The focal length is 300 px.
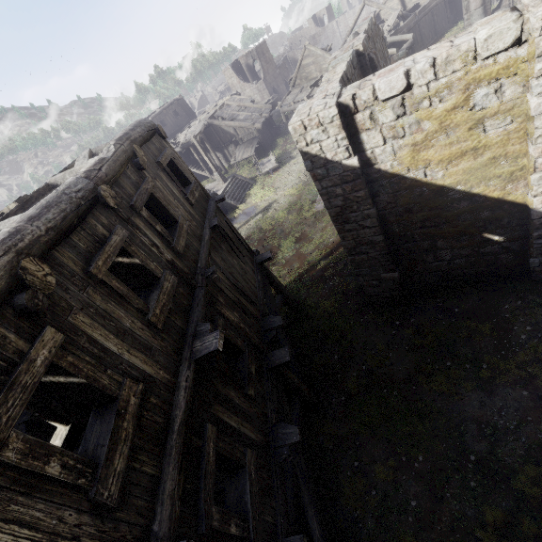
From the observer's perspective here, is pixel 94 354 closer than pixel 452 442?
Yes

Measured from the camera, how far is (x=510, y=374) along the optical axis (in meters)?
7.57

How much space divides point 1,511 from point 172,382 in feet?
7.73

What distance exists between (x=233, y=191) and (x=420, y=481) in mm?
24912

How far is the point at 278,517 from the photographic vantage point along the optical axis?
5.15 metres

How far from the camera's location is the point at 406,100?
22.3 feet

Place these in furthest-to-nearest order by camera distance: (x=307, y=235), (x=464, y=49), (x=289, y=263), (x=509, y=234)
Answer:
(x=307, y=235) → (x=289, y=263) → (x=509, y=234) → (x=464, y=49)

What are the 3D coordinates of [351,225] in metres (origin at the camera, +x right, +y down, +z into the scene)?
(2.44, -1.39, 9.35)

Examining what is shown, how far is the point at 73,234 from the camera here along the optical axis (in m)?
4.25

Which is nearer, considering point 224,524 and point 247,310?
point 224,524

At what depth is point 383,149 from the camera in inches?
303

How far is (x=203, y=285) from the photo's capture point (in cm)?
653

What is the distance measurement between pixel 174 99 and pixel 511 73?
48.4 metres

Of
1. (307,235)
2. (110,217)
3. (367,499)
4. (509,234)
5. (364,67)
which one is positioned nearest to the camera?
(110,217)

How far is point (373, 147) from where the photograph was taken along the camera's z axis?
7747mm

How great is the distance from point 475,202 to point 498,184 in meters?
0.64

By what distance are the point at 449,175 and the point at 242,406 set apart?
7.31 meters

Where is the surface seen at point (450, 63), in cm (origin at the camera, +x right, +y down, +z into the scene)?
(352, -409, 614)

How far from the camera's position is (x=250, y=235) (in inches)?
864

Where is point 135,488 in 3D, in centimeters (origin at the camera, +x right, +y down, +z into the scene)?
(-151, 241, 324)

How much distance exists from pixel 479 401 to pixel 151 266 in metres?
8.31

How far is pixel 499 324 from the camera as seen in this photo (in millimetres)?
8603

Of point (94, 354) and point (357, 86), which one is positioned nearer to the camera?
point (94, 354)
